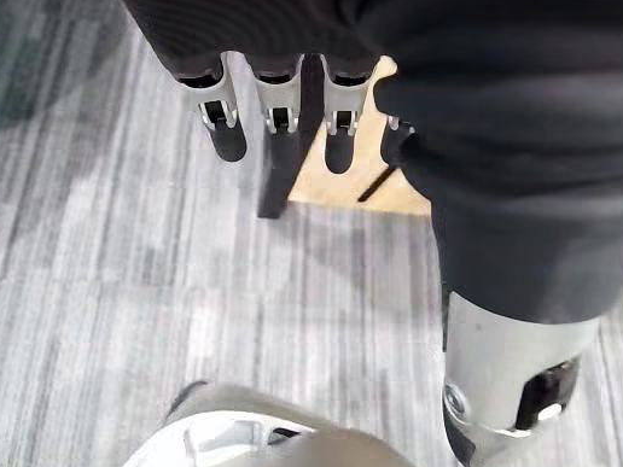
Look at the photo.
less depth (the point at 353,219 vs the point at 289,373):
the point at 289,373
sensor-to-point at 271,249 distance:
591 mm
the point at 372,320 camera distance:
591 mm
spatial distance the point at 203,332 to the point at 452,453:
432 mm
